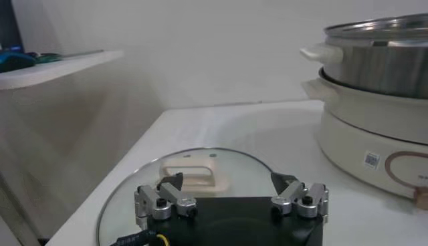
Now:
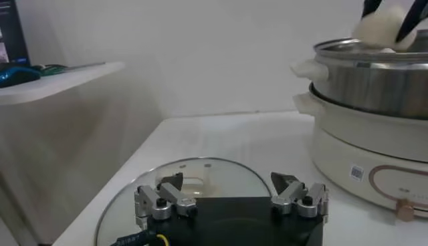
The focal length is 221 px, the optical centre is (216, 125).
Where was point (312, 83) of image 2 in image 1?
[322, 69]
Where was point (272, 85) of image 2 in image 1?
[276, 75]
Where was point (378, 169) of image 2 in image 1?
[396, 156]
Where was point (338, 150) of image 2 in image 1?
[351, 137]
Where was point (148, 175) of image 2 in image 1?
[152, 166]
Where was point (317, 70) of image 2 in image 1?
[330, 52]
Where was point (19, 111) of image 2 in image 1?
[14, 103]
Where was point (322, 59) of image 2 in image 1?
[334, 40]
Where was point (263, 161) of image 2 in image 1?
[269, 151]
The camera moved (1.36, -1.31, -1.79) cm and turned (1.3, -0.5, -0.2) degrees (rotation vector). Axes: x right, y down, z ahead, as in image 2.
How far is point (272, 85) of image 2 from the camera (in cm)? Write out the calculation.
Match in image 1: (276, 75)
Lens distortion: small
With the camera's turn undone = (276, 75) rotated by (-1.3, 0.5, 0.2) degrees = (278, 80)
Shift in x = 278 - 272 = 6 px, too small to triangulate
Depth ~ 68.1 cm
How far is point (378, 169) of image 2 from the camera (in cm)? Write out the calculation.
Match in image 1: (396, 156)
Lens distortion: small
With the camera's turn undone = (396, 156) rotated by (-1.3, 0.5, 0.2) degrees = (400, 162)
Shift in x = 400 - 378 = 22 px
Pixels from centre = 400 - 216 = 184 px
Depth = (focal length * move right - pixels from centre * move ahead) / shift = (221 * 1.36 - 184 * (-1.79)) / 22 = (300.56 - (-329.36)) / 22 = 629.92 / 22 = 28.6 cm
